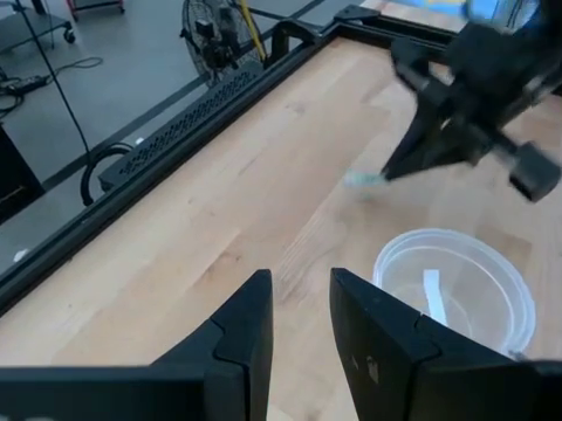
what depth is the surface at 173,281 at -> 32.7 cm
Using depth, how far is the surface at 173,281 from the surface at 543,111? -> 50.4 cm
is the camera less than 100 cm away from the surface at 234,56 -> no
